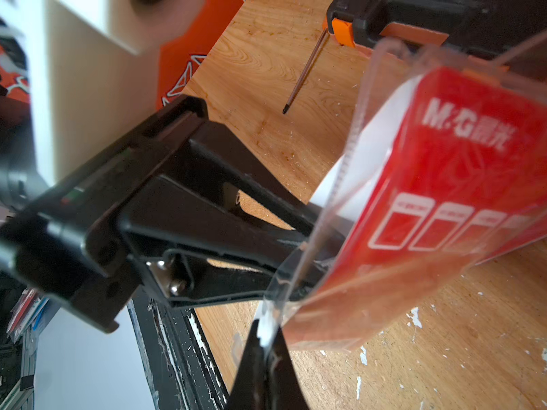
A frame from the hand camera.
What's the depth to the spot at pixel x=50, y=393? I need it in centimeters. 50.8 cm from the camera.
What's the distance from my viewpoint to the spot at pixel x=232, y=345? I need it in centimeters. Its depth is about 32.2 cm.
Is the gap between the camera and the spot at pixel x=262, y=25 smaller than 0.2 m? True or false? false
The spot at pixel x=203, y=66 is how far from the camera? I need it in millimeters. Maybe 588 mm.
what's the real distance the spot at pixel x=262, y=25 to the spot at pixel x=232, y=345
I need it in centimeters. Roughly 58.9 cm.
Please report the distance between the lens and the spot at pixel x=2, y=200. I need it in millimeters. 103 mm.
